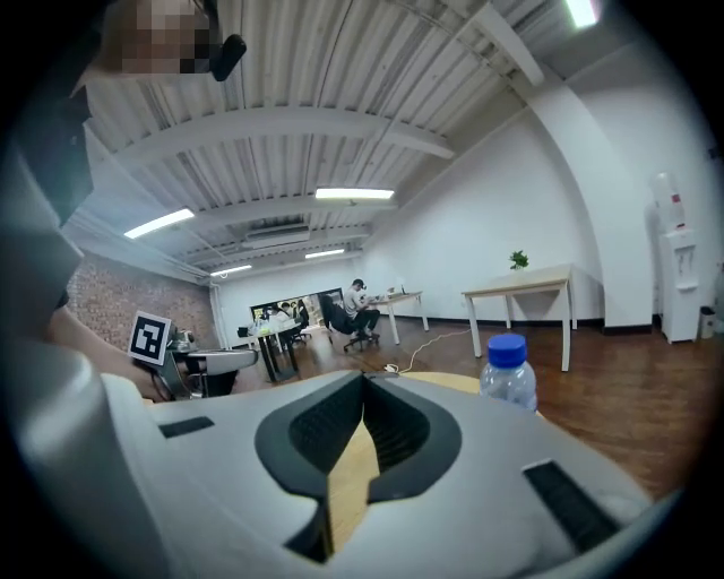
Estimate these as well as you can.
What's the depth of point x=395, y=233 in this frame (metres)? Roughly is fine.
~3.66m
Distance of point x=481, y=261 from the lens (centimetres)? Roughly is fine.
~208cm
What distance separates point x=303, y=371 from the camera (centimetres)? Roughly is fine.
~215cm
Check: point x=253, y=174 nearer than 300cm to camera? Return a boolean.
True
